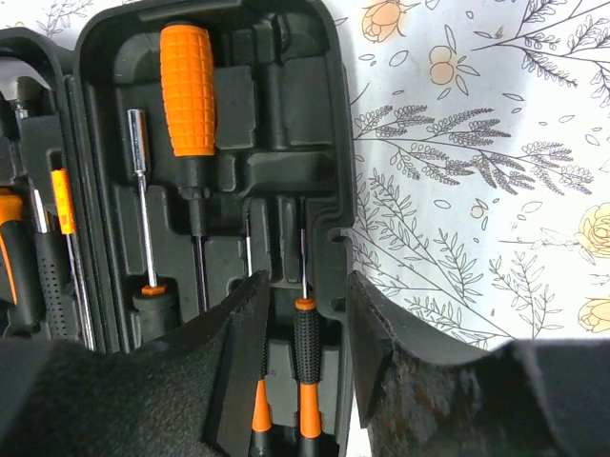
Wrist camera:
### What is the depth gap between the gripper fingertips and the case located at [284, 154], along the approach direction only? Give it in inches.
2.6 in along the approach axis.

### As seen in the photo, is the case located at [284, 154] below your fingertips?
No.

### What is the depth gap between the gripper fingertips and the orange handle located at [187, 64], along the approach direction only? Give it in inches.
3.5 in along the approach axis.

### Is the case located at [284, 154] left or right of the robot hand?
That's left.

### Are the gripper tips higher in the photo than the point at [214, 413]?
Yes.

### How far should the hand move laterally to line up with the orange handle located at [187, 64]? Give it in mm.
Just about 56 mm left.

